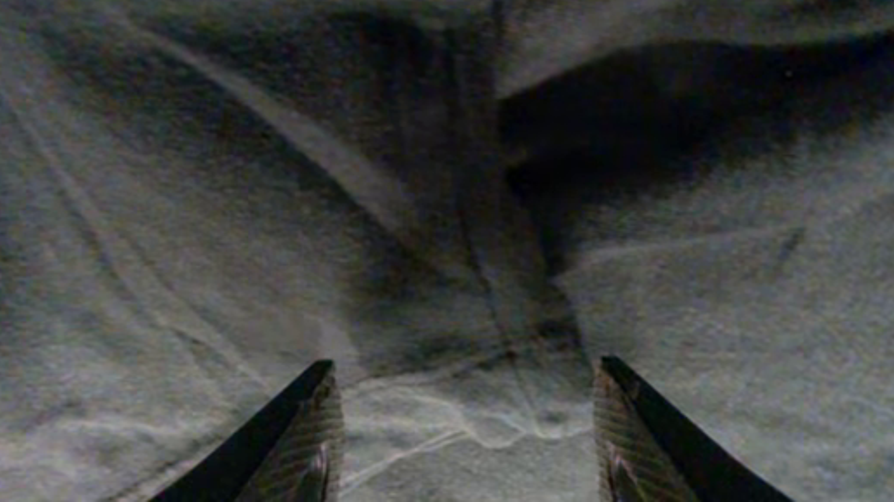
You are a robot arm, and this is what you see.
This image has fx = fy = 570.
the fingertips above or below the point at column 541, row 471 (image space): above
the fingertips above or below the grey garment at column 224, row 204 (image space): below
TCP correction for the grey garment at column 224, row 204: left: 1.6 in, up: 1.2 in
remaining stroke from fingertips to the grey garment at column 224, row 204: 0.4 in
